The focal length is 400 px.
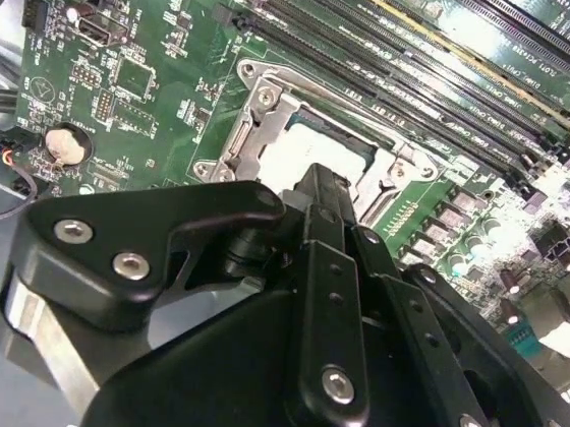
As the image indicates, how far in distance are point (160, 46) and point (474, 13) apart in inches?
5.15

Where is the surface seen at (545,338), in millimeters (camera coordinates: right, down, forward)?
(129, 62, 195)

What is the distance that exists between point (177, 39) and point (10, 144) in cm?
10.0

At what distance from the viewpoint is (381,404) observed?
7.1cm

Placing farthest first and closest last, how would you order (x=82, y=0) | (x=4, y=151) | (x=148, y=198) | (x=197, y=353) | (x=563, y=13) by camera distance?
(x=4, y=151)
(x=82, y=0)
(x=563, y=13)
(x=148, y=198)
(x=197, y=353)

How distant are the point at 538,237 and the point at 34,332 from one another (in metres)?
0.215

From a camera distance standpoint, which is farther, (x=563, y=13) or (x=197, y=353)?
(x=563, y=13)

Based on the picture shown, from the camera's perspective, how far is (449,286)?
0.118 meters

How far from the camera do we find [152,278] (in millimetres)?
71

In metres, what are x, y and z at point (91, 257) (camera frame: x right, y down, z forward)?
(-0.033, 0.008, 0.069)

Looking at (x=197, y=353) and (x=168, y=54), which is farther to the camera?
(x=168, y=54)

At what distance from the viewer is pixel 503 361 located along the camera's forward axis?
93 mm

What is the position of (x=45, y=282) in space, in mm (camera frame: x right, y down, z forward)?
(-40, 12, 69)

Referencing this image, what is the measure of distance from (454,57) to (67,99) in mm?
180

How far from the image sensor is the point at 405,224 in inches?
8.13

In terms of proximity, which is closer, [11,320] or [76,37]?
[11,320]

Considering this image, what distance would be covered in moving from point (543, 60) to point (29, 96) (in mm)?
234

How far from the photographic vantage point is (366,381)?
0.217ft

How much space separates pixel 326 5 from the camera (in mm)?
157

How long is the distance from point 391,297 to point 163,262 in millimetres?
52

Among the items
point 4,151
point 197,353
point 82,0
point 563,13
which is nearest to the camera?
point 197,353

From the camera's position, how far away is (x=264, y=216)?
10.5 cm

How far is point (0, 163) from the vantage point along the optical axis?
232 mm
